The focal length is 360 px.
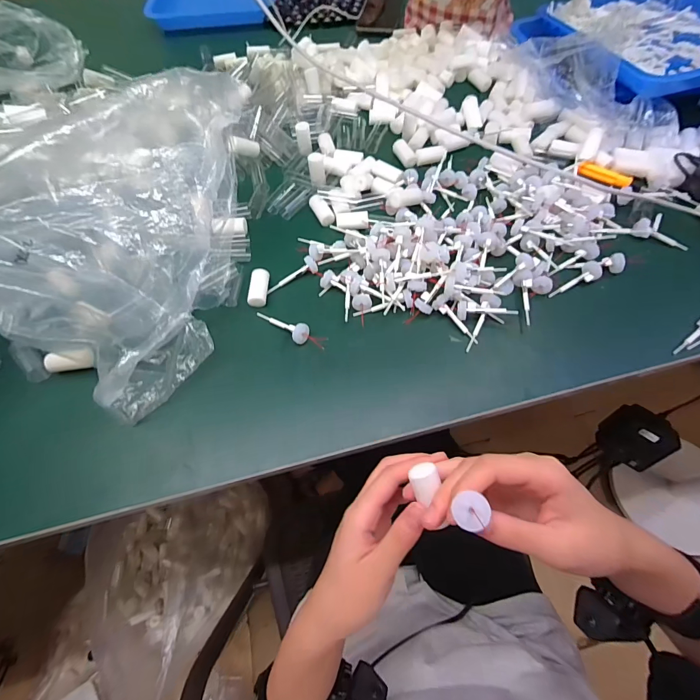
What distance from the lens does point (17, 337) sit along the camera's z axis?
1.087ft

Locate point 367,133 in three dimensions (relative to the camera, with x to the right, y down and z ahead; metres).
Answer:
(0.027, -0.327, 0.548)

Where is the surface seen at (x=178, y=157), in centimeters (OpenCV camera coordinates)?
(-17.2, -19.4, 36.6)

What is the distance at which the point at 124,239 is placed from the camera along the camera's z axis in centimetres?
33.8

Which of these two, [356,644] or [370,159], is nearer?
[356,644]

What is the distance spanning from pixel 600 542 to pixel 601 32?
2.206 ft

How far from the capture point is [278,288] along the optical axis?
42.9 cm

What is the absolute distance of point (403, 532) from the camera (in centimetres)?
24.2

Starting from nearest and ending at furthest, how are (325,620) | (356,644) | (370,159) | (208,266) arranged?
(325,620)
(208,266)
(356,644)
(370,159)

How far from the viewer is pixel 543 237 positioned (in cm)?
42.4

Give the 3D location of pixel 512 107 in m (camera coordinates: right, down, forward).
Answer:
(0.245, -0.365, 0.547)

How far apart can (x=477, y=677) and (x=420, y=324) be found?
354mm

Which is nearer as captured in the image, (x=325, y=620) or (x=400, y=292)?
(x=325, y=620)

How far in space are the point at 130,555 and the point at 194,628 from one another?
0.19 metres

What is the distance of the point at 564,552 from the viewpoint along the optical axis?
0.705ft

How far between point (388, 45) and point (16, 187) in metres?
0.58

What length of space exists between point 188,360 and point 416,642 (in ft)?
1.25

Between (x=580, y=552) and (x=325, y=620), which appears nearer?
(x=580, y=552)

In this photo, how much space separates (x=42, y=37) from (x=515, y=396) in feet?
3.25

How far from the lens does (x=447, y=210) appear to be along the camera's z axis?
1.547ft

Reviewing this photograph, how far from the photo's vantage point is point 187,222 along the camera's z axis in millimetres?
356

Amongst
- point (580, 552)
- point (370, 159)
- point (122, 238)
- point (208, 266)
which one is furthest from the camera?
point (370, 159)

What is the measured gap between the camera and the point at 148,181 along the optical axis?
0.35m
